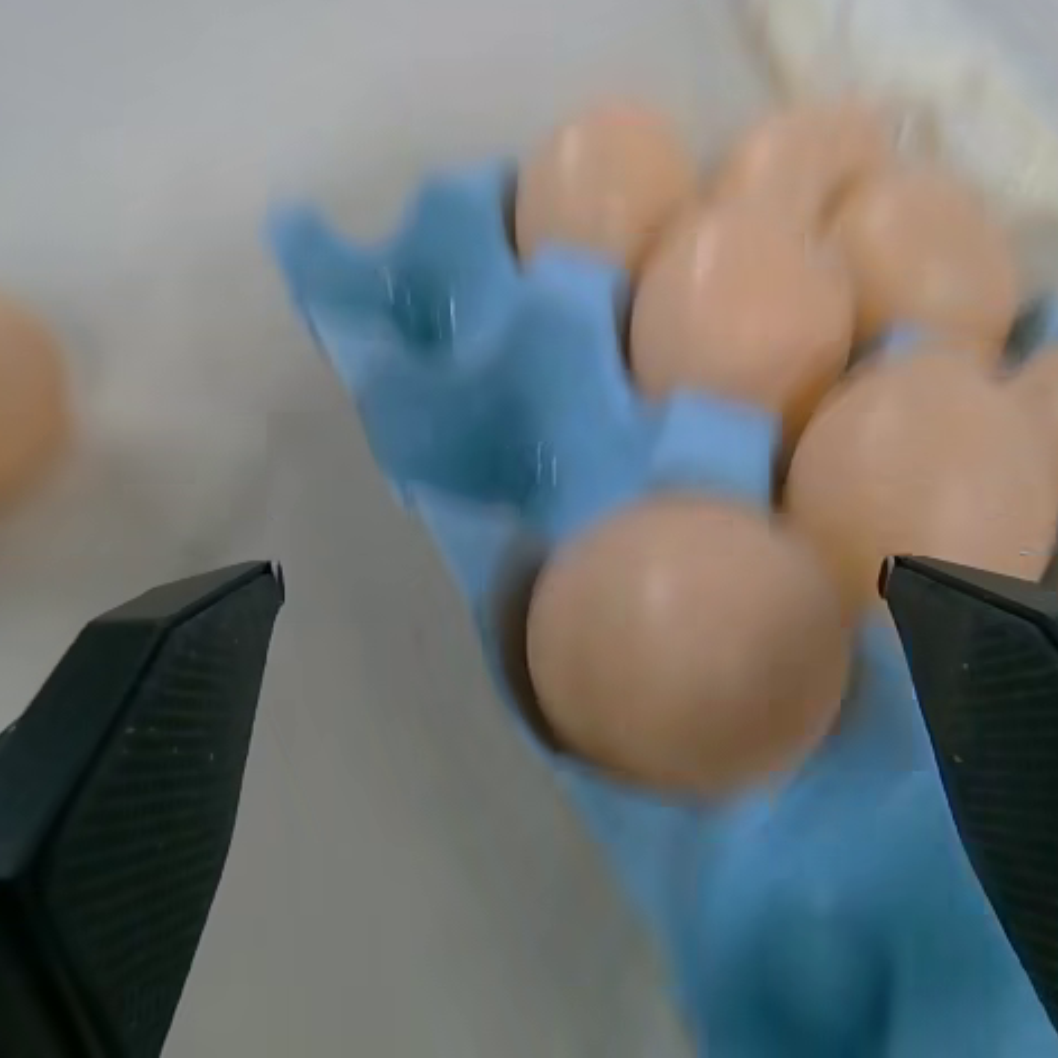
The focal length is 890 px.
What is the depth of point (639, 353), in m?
0.158
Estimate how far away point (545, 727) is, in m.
0.116
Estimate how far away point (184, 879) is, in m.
0.074
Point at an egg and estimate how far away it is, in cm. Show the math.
Location: (684, 622)
Opposite edges: (542, 705), (833, 589)
Size in pixels = sqrt((833 - 542)^2 + (705 - 589)^2) = 313 px
Physical size: about 4.0 cm
Depth = focal length * physical size / size in pixels = 890 * 4.0 / 313 = 11.4 cm
